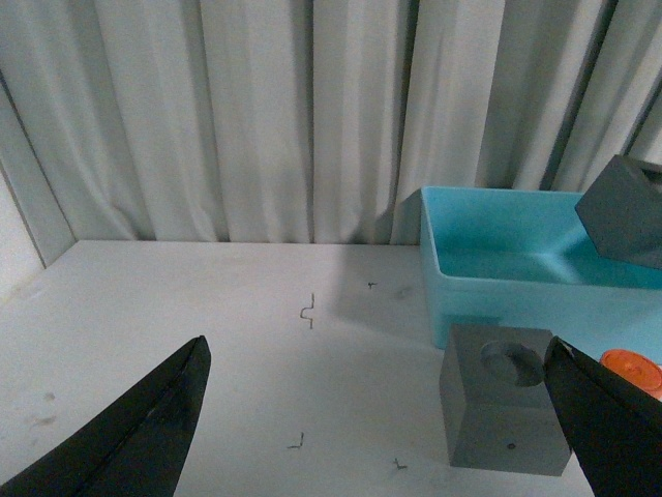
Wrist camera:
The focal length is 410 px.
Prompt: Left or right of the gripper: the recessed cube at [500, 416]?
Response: Right.

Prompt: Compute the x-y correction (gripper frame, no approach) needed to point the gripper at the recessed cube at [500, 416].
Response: 118 mm to the right; 188 mm down.

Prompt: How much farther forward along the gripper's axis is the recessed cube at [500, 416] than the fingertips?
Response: 127 mm.

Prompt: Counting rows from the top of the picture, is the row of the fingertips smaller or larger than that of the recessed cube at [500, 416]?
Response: Smaller.

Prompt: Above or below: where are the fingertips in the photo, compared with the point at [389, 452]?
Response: Above.

